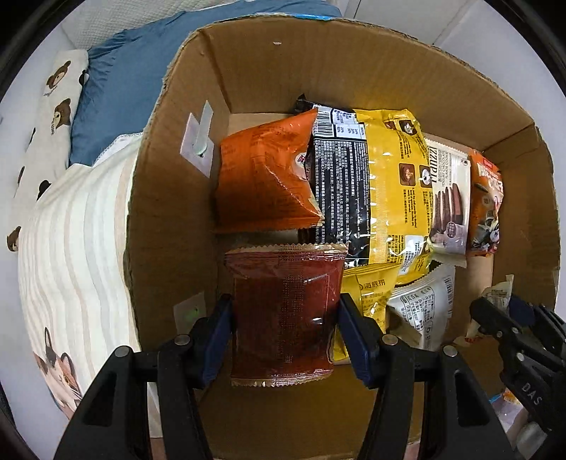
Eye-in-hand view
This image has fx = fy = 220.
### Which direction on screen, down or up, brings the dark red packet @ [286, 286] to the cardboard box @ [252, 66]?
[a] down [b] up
[b] up

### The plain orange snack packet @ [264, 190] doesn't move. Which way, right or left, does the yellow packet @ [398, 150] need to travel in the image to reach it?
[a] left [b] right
[a] left

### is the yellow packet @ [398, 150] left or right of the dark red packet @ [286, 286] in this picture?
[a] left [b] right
[b] right

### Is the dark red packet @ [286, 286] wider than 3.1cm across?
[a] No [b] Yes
[b] Yes

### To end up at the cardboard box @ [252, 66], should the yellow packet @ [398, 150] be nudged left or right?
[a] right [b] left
[b] left

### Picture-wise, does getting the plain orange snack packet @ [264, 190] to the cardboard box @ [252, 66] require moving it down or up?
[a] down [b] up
[b] up

